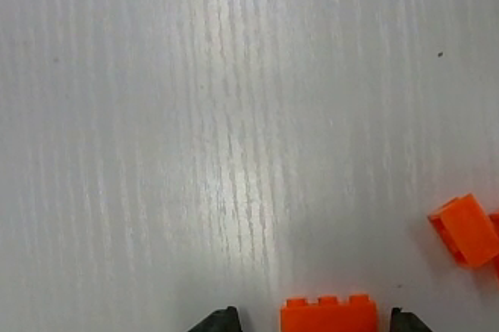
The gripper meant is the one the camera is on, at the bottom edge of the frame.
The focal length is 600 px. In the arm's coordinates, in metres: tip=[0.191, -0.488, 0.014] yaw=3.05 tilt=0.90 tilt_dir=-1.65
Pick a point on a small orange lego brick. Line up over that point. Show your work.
Small orange lego brick: pixel (331, 320)
Going straight down, the gripper lands at: (312, 326)
Offset right in the image ≈ 0.005 m
Offset up in the image ≈ 0.001 m
Image right, in the arm's axes = (cos(yaw), sin(yaw)) = (cos(3.05), sin(3.05)) = (-0.996, 0.091)
Image up, in the arm's axes = (-sin(yaw), cos(yaw)) = (-0.091, -0.996)
Move = offset right × image right + offset up × image up = 0.005 × (-0.996, 0.091) + 0.001 × (-0.091, -0.996) = (-0.005, -0.001) m
New position = tip + move = (0.191, -0.488) + (-0.005, -0.001) = (0.186, -0.489) m
Distance to move = √((-0.005)² + (-0.001)²) = 0.005 m
Lined up before the move (within 0.02 m)? 0.005 < 0.02, so yes
